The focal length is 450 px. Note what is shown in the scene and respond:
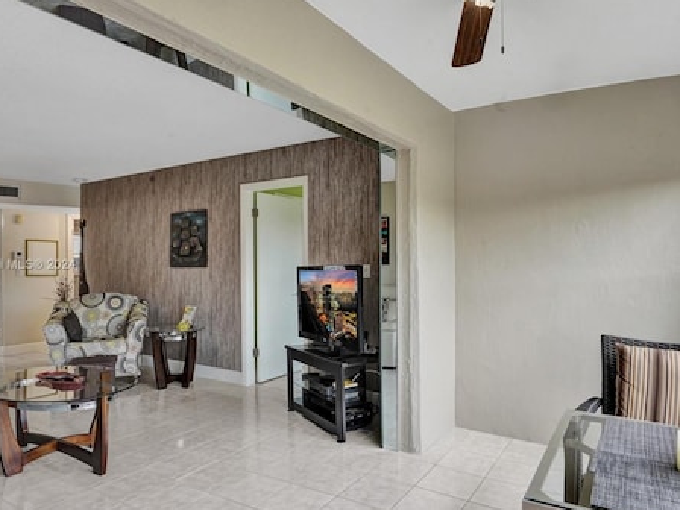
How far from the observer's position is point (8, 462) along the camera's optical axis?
2921 millimetres

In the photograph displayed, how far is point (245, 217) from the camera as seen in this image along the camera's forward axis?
5.02m

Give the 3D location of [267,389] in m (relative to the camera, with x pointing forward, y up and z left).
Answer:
(4.87, -1.44, 0.76)

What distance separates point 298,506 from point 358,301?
59.8 inches

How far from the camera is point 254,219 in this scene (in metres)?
5.07

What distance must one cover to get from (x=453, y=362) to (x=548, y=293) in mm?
906

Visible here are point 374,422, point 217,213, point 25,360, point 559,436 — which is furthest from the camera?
point 25,360

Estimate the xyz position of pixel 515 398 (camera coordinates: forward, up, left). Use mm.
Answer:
(3286, -1072, -1312)

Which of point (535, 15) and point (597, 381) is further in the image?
point (597, 381)

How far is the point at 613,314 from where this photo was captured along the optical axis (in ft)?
9.71

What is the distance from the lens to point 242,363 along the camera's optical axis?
16.5 feet

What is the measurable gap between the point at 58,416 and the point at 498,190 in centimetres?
420

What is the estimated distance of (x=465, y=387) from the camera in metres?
3.52

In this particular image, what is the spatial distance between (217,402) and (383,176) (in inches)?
107

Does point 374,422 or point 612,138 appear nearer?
point 612,138

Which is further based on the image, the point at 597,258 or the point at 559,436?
the point at 597,258

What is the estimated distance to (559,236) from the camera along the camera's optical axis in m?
3.15

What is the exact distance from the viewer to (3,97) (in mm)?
3434

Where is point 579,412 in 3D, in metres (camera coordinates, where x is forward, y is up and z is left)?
(1.96, -0.71, -1.08)

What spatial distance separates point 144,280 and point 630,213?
545 cm

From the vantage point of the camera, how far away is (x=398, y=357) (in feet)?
10.4

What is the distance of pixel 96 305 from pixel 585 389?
508 cm

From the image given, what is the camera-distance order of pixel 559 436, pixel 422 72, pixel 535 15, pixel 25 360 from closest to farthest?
pixel 559 436
pixel 535 15
pixel 422 72
pixel 25 360
